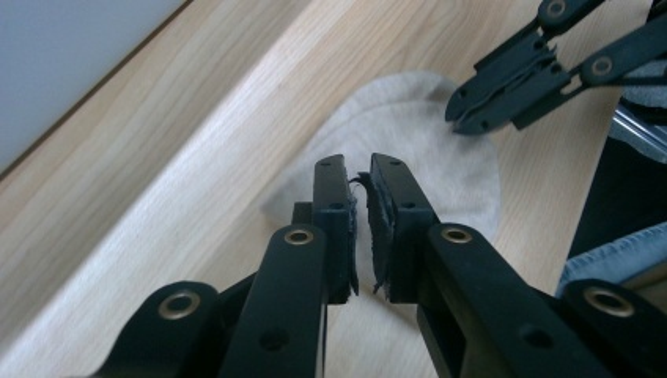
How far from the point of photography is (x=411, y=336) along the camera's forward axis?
0.139 m

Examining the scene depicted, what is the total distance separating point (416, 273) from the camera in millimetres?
80

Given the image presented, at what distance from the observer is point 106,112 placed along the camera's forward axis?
0.143 m

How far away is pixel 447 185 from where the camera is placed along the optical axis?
143mm

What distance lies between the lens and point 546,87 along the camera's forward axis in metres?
0.111

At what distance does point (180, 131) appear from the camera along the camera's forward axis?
0.147 metres

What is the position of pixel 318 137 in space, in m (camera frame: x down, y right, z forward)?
(-0.023, -0.007, 0.155)

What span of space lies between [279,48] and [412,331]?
0.144 metres

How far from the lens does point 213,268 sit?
0.134 meters

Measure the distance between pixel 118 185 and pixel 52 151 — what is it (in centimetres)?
2.9

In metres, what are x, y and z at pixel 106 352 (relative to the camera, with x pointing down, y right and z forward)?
(0.057, -0.080, 0.119)

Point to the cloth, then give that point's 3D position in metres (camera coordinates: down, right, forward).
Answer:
(408, 148), at (-0.017, 0.032, 0.145)

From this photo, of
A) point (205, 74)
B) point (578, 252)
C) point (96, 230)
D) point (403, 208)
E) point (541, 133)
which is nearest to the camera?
point (403, 208)

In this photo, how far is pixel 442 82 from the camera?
16.0 cm

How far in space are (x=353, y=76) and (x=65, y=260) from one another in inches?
5.68

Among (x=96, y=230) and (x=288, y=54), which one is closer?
(x=96, y=230)

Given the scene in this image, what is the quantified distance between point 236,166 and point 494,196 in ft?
0.367

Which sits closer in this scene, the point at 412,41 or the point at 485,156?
the point at 485,156
